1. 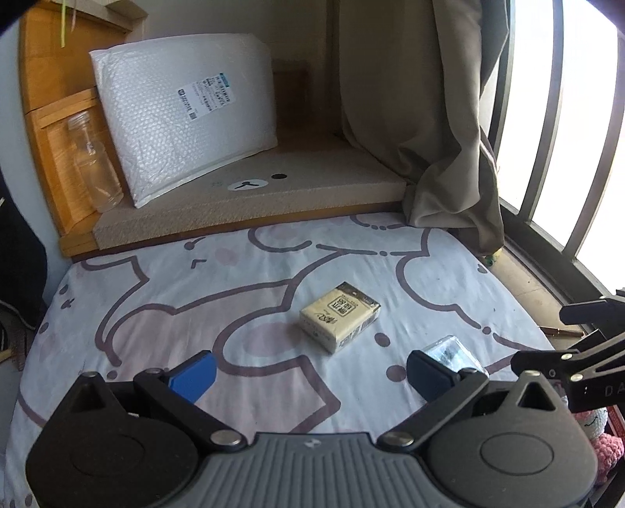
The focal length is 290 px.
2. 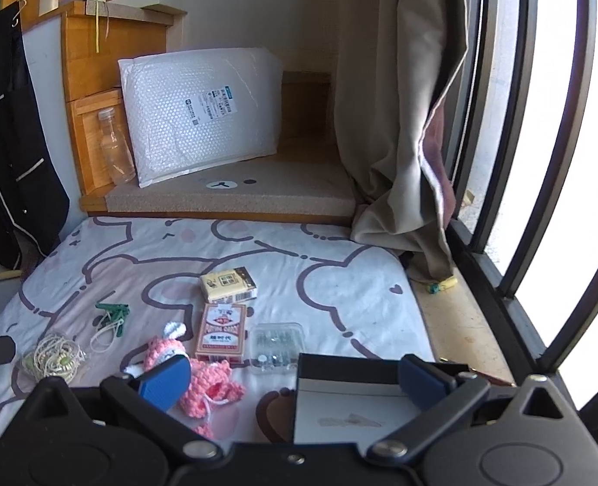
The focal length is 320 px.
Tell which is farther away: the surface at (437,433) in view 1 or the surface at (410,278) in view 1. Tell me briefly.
The surface at (410,278) in view 1 sits farther back.
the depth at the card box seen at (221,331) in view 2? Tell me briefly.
Somewhere near 38.9 centimeters.
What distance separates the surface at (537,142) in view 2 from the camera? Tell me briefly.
37.3 centimeters.
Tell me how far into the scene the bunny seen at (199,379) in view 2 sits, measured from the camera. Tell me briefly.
Depth: 29.2 centimeters.
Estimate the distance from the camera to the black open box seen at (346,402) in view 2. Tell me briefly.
33.1 centimeters or so.
